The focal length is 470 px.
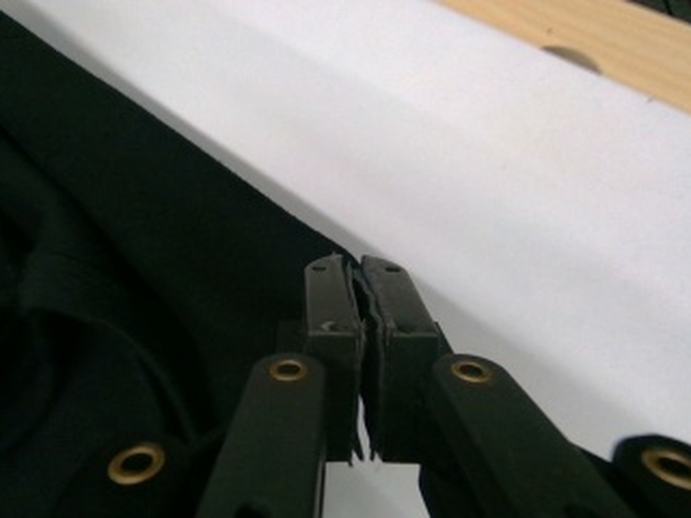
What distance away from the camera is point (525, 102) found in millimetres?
267

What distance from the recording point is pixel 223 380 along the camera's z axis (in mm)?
174

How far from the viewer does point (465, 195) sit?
241mm

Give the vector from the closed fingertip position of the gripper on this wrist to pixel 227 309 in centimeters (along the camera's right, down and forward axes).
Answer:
(-4.4, 1.3, 6.6)

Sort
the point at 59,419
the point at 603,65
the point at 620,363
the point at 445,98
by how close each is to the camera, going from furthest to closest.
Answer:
the point at 603,65 → the point at 445,98 → the point at 620,363 → the point at 59,419

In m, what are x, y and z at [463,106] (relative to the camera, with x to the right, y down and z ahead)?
(0.064, -0.084, 0.266)

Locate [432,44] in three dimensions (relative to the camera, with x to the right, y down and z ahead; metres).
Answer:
(0.052, -0.129, 0.287)

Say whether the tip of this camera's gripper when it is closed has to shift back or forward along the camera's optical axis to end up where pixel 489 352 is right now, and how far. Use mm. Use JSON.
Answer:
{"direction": "forward", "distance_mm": 95}

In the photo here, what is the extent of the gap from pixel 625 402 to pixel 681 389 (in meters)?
0.023

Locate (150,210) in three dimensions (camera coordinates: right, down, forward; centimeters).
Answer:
(-8.5, -2.1, 19.7)

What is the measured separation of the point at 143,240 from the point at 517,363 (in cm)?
16.6

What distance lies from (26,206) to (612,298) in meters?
0.272

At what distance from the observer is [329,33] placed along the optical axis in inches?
11.51

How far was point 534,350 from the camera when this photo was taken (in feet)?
0.681

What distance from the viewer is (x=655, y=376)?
7.97 inches

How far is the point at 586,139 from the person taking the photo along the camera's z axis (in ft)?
0.839

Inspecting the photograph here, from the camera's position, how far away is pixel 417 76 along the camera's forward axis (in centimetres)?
27.6

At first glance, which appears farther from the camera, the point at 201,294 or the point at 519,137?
the point at 519,137

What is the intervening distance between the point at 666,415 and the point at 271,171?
0.205 meters

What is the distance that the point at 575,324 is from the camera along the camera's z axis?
0.697 ft

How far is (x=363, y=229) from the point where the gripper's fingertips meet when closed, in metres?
0.123

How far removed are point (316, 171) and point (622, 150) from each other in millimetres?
157

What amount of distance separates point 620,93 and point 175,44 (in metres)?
0.263

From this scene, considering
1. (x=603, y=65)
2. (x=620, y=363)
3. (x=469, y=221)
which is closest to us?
(x=620, y=363)

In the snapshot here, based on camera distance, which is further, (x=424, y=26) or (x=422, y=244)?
(x=424, y=26)

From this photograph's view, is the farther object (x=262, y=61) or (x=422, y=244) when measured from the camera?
(x=262, y=61)

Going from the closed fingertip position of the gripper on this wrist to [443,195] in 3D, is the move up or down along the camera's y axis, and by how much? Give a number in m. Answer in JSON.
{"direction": "up", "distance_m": 0.039}
